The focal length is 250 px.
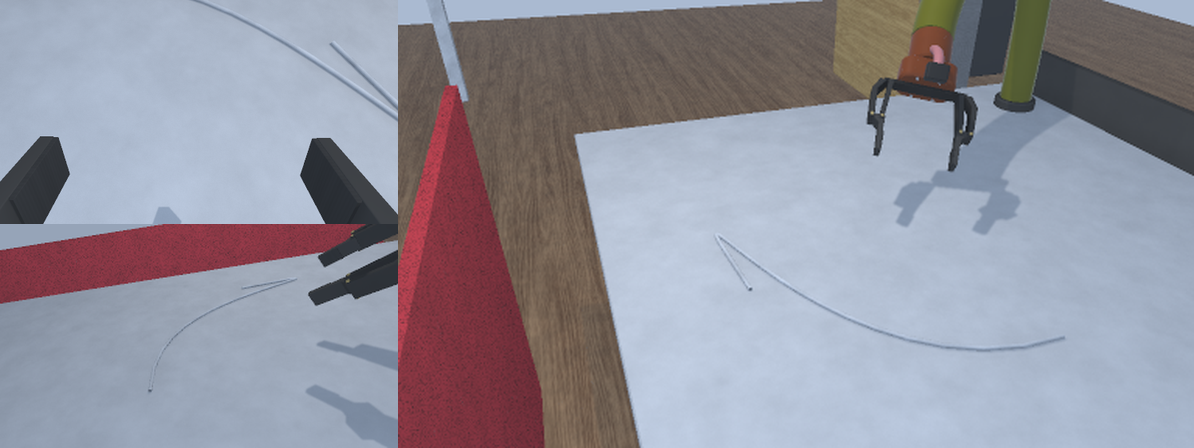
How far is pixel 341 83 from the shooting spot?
30.4cm

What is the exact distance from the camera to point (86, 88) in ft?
0.79

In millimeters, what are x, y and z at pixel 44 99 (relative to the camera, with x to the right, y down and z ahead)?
(-145, -12, 228)

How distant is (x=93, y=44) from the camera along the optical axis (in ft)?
0.87

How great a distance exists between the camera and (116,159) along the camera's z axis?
217mm

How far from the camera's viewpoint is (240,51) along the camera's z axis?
29.8 cm

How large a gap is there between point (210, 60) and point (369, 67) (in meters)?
0.20

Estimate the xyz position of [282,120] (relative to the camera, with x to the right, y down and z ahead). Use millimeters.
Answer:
(85, 8, 267)

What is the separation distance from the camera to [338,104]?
290 millimetres

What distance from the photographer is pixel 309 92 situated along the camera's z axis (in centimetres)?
29.0

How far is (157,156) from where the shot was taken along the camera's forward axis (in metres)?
0.23

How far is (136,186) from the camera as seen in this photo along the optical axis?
0.691 feet

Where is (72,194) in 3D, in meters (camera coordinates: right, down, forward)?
(-0.102, 0.066, 0.198)
